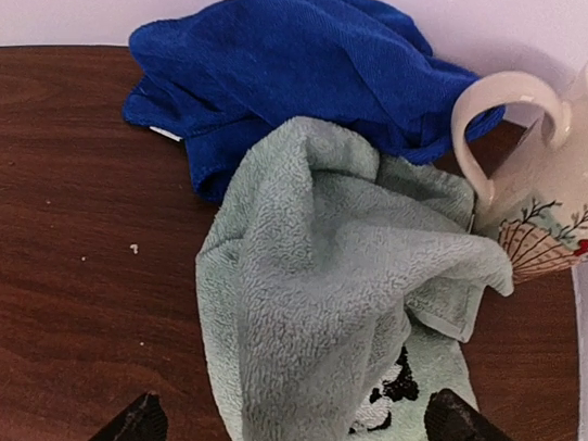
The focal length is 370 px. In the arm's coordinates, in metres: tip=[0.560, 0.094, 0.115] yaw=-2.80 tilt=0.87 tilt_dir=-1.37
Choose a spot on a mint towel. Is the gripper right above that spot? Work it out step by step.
Mint towel: at (341, 307)
Spot straight below the gripper: (284, 409)
Offset right in the image ≈ 0.017 m
Offset up in the image ≈ 0.034 m
Image right, in the arm's axes = (cos(yaw), sin(yaw)) = (cos(-2.80), sin(-2.80)) = (-0.942, -0.335)
Image up, in the arm's axes = (-sin(yaw), cos(yaw)) = (0.335, -0.942)
Move = offset right · image right + offset up · image up = 0.017 · (-0.942, -0.335) + 0.034 · (0.335, -0.942) = (-0.005, -0.038) m
New position = tip + move = (0.560, 0.094) + (-0.005, -0.038) = (0.555, 0.056) m
Length of the move = √((-0.005)² + (-0.038)²) = 0.038 m
Lined up (within 0.02 m)? 0.038 ≥ 0.02, so no
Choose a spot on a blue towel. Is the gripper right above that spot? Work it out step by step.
Blue towel: at (286, 68)
Spot straight below the gripper: (284, 409)
Offset right in the image ≈ 0.002 m
Offset up in the image ≈ 0.164 m
Image right, in the arm's axes = (cos(yaw), sin(yaw)) = (cos(-2.80), sin(-2.80)) = (-0.942, -0.335)
Image up, in the arm's axes = (-sin(yaw), cos(yaw)) = (0.335, -0.942)
Move = offset right · image right + offset up · image up = 0.002 · (-0.942, -0.335) + 0.164 · (0.335, -0.942) = (0.053, -0.155) m
New position = tip + move = (0.560, 0.094) + (0.053, -0.155) = (0.613, -0.061) m
Length of the move = √(0.053² + (-0.155)²) = 0.164 m
Lined up (within 0.02 m)? 0.164 ≥ 0.02, so no
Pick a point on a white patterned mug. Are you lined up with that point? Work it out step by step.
White patterned mug: at (558, 188)
Spot straight below the gripper: (284, 409)
Offset right in the image ≈ 0.124 m
Offset up in the image ≈ 0.081 m
Image right, in the arm's axes = (cos(yaw), sin(yaw)) = (cos(-2.80), sin(-2.80)) = (-0.942, -0.335)
Image up, in the arm's axes = (-sin(yaw), cos(yaw)) = (0.335, -0.942)
Move = offset right · image right + offset up · image up = 0.124 · (-0.942, -0.335) + 0.081 · (0.335, -0.942) = (-0.090, -0.118) m
New position = tip + move = (0.560, 0.094) + (-0.090, -0.118) = (0.470, -0.024) m
Length of the move = √((-0.090)² + (-0.118)²) = 0.148 m
Lined up (within 0.02 m)? 0.148 ≥ 0.02, so no
